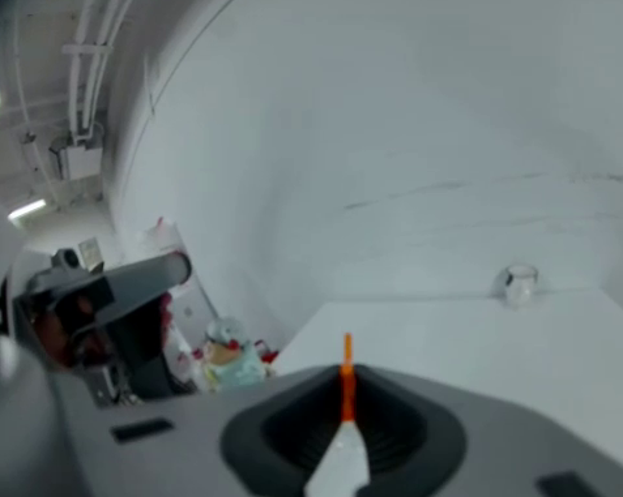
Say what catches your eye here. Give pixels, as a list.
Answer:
- stick (348,364)

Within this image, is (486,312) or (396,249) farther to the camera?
(396,249)

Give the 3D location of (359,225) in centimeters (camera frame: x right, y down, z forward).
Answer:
(14.0, -7.1, 56.3)

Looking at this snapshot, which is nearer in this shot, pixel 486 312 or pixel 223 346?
pixel 223 346

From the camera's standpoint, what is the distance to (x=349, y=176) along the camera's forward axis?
53.7cm

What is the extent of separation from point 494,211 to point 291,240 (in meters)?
0.63

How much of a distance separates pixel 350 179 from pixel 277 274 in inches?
19.59

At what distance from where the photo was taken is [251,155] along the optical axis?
0.72m

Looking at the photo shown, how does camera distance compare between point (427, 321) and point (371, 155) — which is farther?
point (371, 155)

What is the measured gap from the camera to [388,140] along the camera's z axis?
44.8cm

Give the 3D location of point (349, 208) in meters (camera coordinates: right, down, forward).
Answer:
(0.109, -0.120, 0.566)

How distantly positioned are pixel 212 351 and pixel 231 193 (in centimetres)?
74.2

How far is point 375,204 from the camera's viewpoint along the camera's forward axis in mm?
518

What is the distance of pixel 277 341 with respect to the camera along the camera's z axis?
1039mm

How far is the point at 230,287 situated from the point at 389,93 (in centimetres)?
114.9

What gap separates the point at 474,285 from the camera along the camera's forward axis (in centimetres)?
41.2

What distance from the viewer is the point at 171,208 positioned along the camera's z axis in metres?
1.27

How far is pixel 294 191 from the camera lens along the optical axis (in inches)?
25.85
